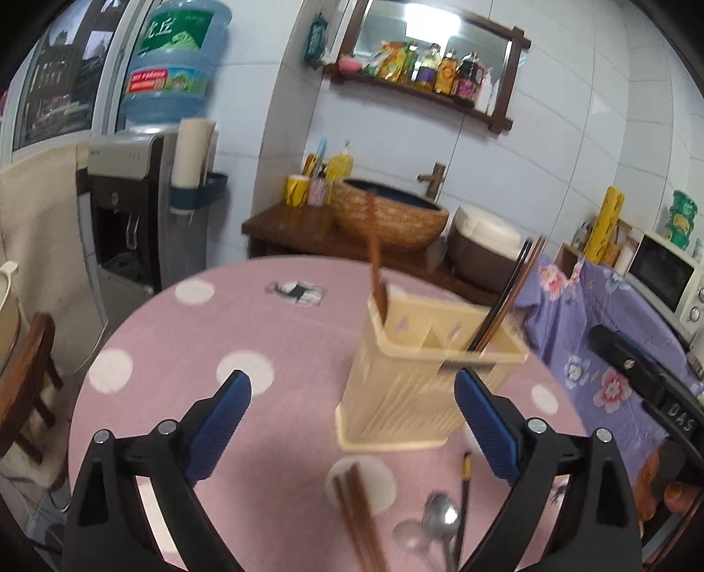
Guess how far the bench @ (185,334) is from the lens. roughly 12.6 in
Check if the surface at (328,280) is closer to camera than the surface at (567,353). yes
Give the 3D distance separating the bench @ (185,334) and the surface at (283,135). roughly 28.8 in
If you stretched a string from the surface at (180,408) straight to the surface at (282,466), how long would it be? roughly 5.0 in
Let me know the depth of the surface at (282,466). roughly 8.6 in
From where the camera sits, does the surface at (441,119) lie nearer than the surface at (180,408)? no
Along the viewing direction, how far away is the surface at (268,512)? roughly 6.8 in
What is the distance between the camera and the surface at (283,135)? roughly 30.0 in
